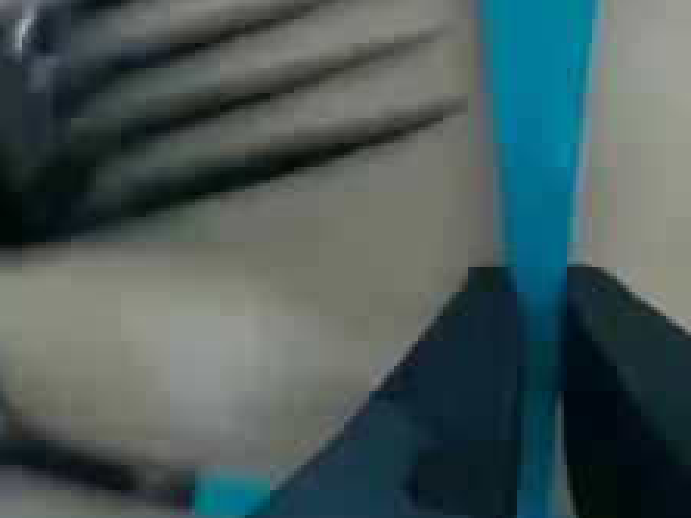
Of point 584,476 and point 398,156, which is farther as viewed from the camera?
point 398,156

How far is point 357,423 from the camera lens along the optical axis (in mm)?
72

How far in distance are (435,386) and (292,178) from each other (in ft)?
0.154

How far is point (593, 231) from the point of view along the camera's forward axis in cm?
11.9

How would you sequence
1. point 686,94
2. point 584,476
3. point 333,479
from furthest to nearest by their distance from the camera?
point 686,94 > point 584,476 > point 333,479

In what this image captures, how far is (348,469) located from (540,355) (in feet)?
0.133

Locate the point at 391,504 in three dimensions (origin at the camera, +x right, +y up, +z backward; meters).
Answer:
(0.003, -0.014, -0.062)

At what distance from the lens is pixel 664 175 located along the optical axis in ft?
0.383

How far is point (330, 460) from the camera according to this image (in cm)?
6.8

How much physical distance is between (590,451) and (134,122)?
62 mm

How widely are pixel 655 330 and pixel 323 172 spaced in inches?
1.82

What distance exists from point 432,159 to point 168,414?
44 millimetres

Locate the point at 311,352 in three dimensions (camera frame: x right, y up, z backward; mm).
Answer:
(-4, -11, -124)

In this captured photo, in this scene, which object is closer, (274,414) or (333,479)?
(333,479)

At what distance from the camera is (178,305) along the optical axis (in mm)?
123

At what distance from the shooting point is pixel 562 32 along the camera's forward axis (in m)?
0.101

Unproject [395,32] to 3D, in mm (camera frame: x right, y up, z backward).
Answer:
(6, 26, -115)

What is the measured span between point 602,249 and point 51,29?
0.069m

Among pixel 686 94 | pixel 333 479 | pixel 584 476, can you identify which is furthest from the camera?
pixel 686 94

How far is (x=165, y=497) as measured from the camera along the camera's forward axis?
0.417 feet

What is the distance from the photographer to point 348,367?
124mm

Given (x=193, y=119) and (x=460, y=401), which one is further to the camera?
(x=193, y=119)

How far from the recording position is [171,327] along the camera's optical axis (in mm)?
124
